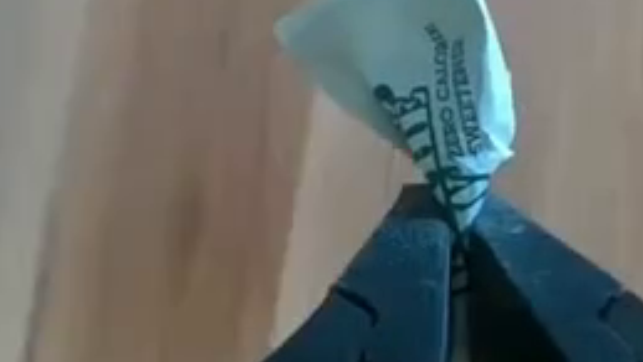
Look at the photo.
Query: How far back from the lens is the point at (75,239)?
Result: 5.9 inches
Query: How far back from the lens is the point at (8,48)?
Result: 5.9 inches
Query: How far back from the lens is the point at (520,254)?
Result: 3.3 inches
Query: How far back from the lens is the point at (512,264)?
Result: 3.2 inches
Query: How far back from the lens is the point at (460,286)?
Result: 3.6 inches
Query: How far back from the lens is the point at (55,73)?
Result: 5.8 inches
